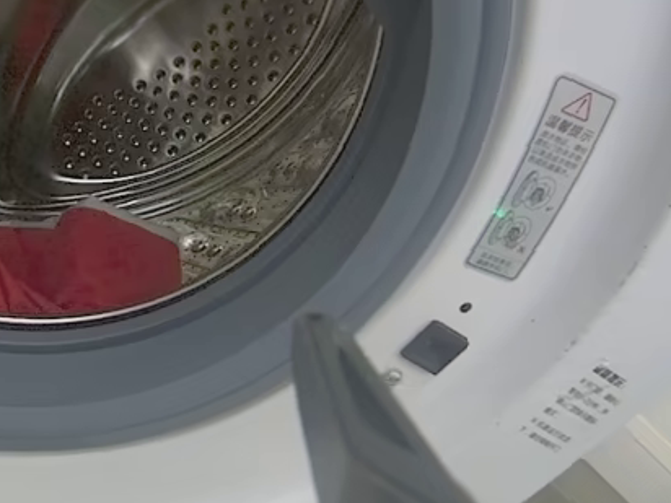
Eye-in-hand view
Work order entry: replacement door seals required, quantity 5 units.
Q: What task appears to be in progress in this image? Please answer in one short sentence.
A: A gripper appears to be loading laundry into or unloading it from a washing machine.
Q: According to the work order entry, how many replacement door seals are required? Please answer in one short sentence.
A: The work order requires 5 units of replacement door seals.
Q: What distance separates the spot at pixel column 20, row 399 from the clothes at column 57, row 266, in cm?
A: 19.9 centimetres.
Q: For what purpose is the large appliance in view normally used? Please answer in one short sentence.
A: It is normally used for washing laundry.
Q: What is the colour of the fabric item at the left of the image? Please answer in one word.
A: Red
